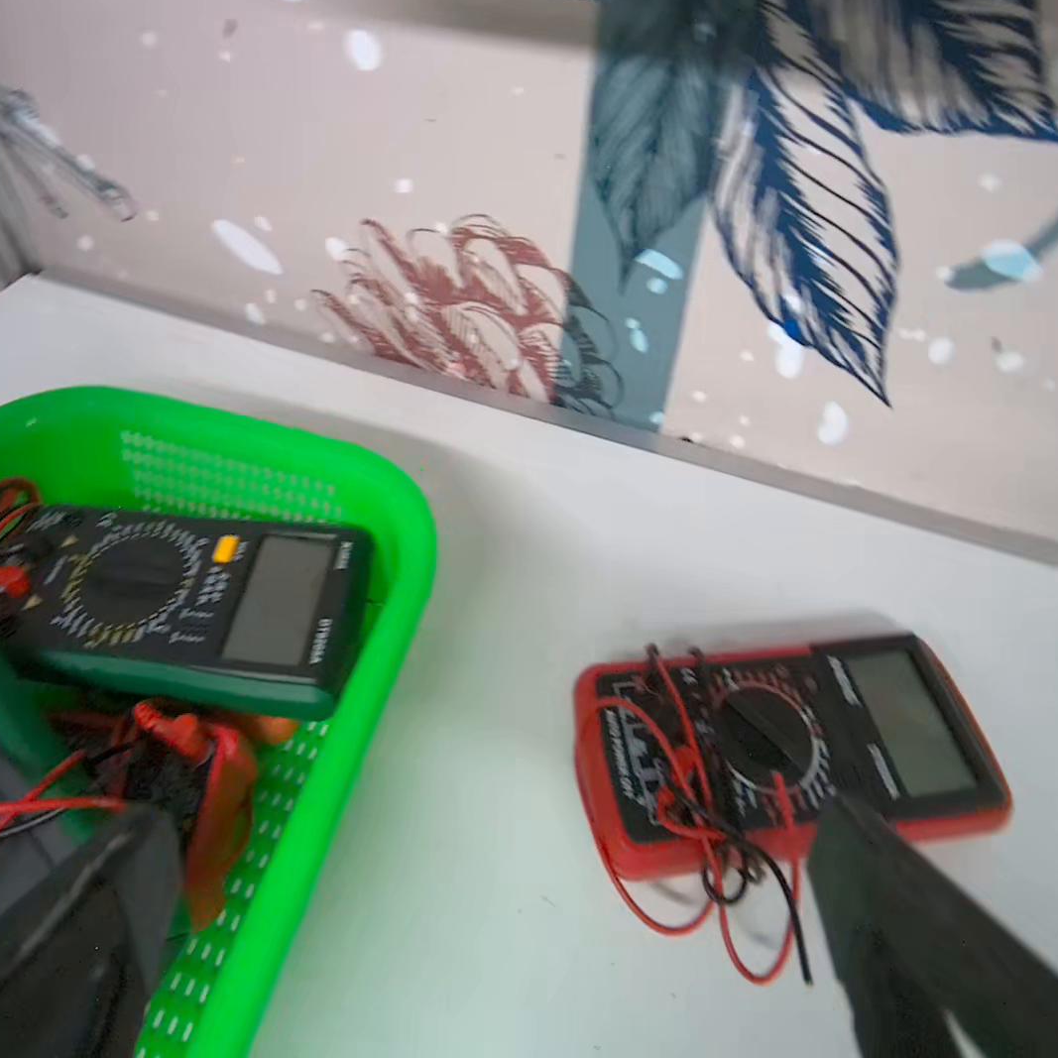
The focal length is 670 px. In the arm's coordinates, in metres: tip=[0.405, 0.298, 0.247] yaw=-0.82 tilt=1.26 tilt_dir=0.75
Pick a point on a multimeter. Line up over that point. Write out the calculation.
Multimeter: pixel (844, 717)
Going straight down, the gripper lands at: (482, 1053)
Error right in the picture ≈ 0.168 m
Error up in the picture ≈ 0.113 m
Picture right, in the arm's axes = (cos(yaw), sin(yaw)) = (cos(-0.82), sin(-0.82)) = (0.682, -0.731)
Picture up, in the arm's axes = (-sin(yaw), cos(yaw)) = (0.731, 0.682)
Move = error right × picture right + error up × picture up = 0.168 × (0.682, -0.731) + 0.113 × (0.731, 0.682) = (0.197, -0.046) m
New position = tip + move = (0.405, 0.298) + (0.197, -0.046) = (0.602, 0.252) m
Length of the move = √(0.197² + (-0.046)²) = 0.202 m
Lined up already (within 0.02 m)? 0.202 ≥ 0.02, so no
